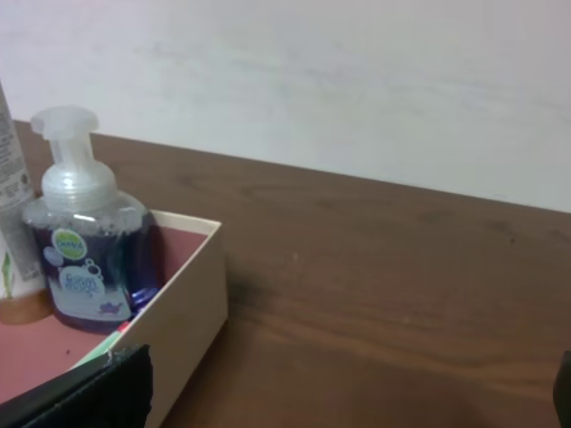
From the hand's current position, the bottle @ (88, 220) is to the left.
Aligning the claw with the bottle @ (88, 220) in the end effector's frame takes 17.0 centimetres left and 3.5 centimetres down.
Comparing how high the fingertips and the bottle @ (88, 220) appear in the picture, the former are lower.
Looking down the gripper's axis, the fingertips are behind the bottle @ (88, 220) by 17.4 centimetres.
